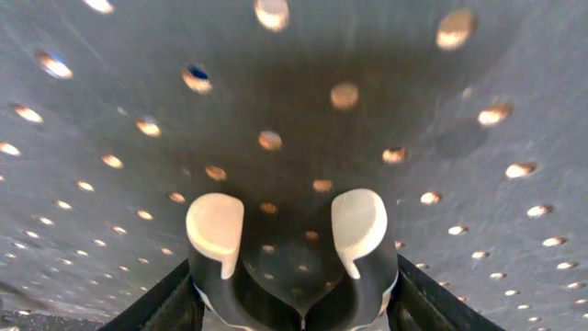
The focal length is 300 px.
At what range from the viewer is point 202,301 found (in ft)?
0.27

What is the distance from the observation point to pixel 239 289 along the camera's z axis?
3.28 inches

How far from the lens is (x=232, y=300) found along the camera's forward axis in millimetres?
79
